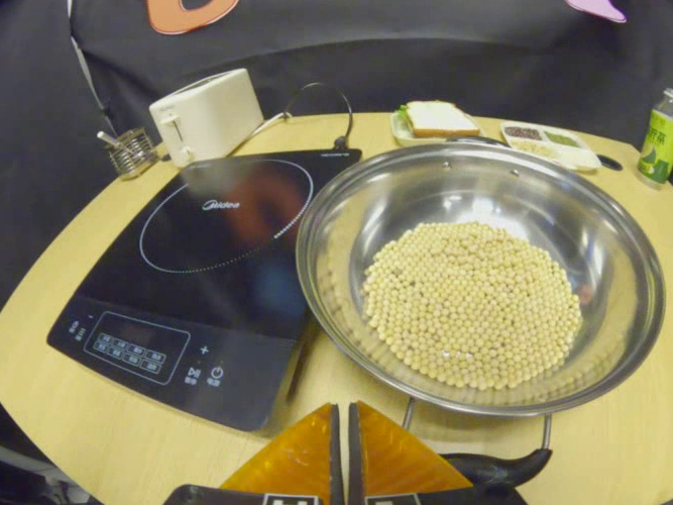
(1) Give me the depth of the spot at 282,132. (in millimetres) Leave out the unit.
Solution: 636
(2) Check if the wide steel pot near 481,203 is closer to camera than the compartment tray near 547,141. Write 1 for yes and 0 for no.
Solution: 1
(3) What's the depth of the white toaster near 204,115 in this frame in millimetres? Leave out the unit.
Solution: 470
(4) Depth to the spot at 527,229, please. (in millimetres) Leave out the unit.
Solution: 295
